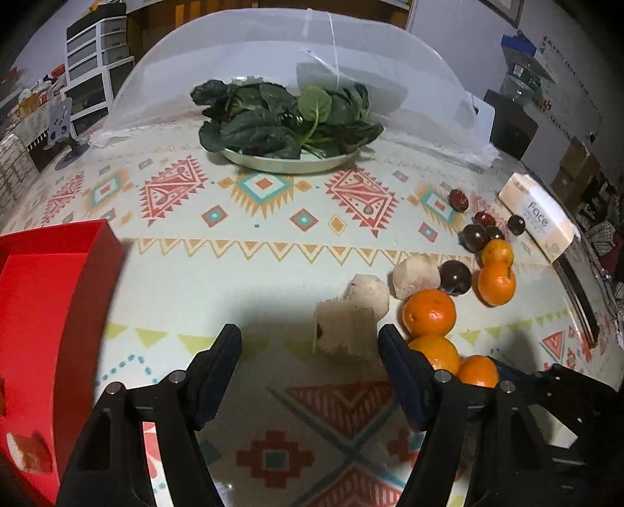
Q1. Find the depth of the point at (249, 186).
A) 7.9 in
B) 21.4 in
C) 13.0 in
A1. A) 7.9 in

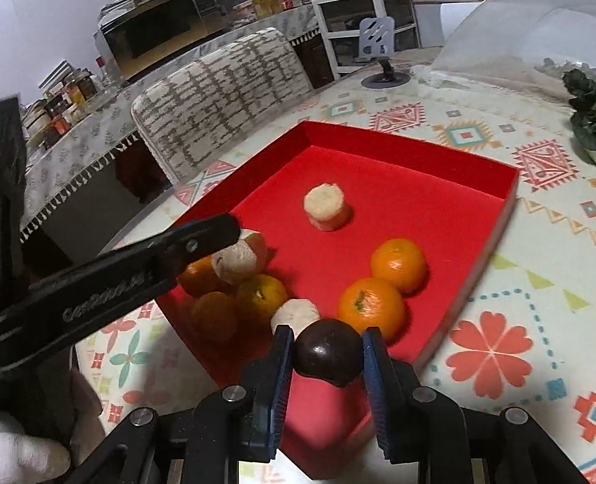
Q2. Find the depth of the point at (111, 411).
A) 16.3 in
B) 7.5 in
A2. B) 7.5 in

